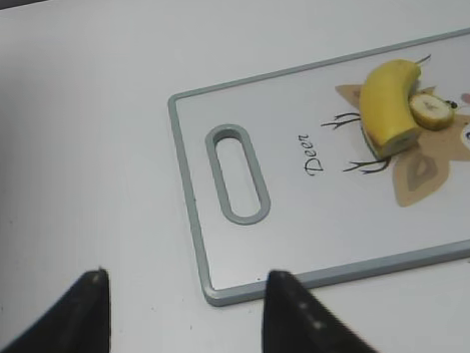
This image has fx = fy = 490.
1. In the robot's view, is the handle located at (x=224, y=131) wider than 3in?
no
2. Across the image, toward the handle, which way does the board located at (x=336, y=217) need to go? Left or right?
left
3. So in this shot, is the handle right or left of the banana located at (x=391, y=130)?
left
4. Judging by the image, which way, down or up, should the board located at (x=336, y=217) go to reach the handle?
up
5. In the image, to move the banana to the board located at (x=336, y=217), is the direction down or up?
down
